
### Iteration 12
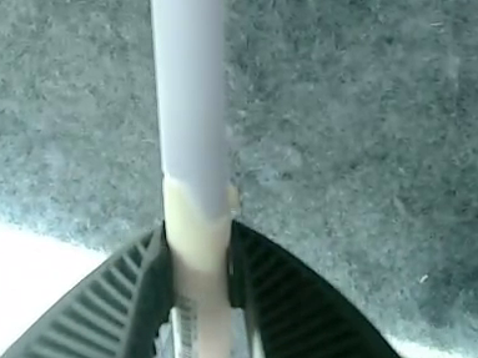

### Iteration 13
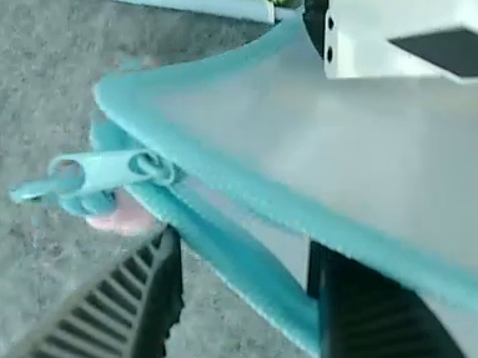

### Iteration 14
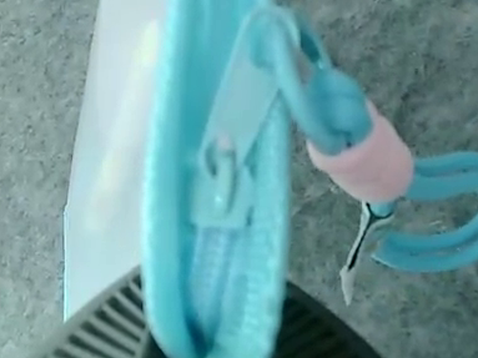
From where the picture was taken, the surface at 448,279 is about 0.202 m away.
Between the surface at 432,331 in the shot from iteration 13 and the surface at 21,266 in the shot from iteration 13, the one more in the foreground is the surface at 432,331 in the shot from iteration 13.
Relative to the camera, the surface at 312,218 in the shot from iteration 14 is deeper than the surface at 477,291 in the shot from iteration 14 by 0.032 m.
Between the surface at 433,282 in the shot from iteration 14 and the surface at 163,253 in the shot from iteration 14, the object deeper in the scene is the surface at 433,282 in the shot from iteration 14.
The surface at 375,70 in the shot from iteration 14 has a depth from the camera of 0.236 m.
